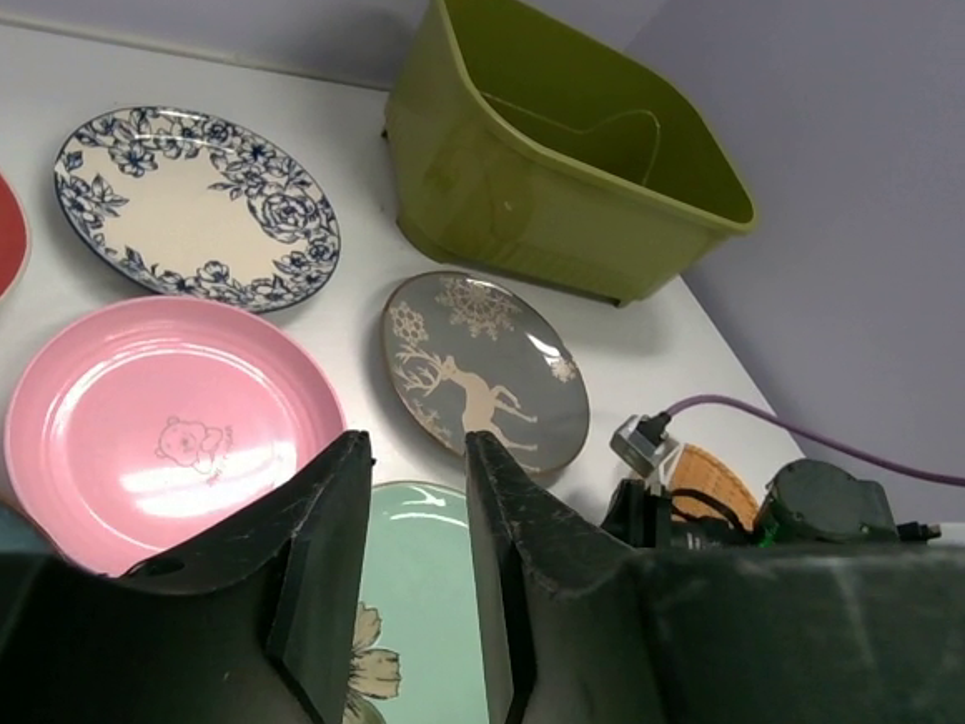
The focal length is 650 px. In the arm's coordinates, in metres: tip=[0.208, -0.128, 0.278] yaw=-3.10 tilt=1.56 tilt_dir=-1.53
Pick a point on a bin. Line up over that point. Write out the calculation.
Bin: pixel (553, 162)
Spot straight below the gripper: (181, 687)
Error right in the picture ≈ 0.169 m
Error up in the picture ≈ 0.376 m
Picture right, in the arm's axes = (cos(yaw), sin(yaw)) = (cos(-3.10), sin(-3.10)) = (-0.999, -0.042)
Picture up, in the arm's axes = (-sin(yaw), cos(yaw)) = (0.042, -0.999)
Move = error right × picture right + error up × picture up = 0.169 × (-0.999, -0.042) + 0.376 × (0.042, -0.999) = (-0.153, -0.383) m
Target = tip + move = (0.208, -0.128) + (-0.153, -0.383) = (0.055, -0.511) m
Distance to move = √((-0.153)² + (-0.383)²) = 0.412 m
Lined up before the move (within 0.02 m)? 0.412 ≥ 0.02, so no
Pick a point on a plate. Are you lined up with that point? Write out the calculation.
Plate: pixel (178, 195)
Spot straight below the gripper: (181, 687)
Error right in the picture ≈ -0.088 m
Error up in the picture ≈ 0.348 m
Picture right, in the arm's axes = (cos(yaw), sin(yaw)) = (cos(-3.10), sin(-3.10)) = (-0.999, -0.042)
Picture up, in the arm's axes = (-sin(yaw), cos(yaw)) = (0.042, -0.999)
Move = error right × picture right + error up × picture up = -0.088 × (-0.999, -0.042) + 0.348 × (0.042, -0.999) = (0.103, -0.344) m
Target = tip + move = (0.208, -0.128) + (0.103, -0.344) = (0.311, -0.472) m
Distance to move = √(0.103² + (-0.344)²) = 0.359 m
Lined up (within 0.02 m)? 0.359 ≥ 0.02, so no
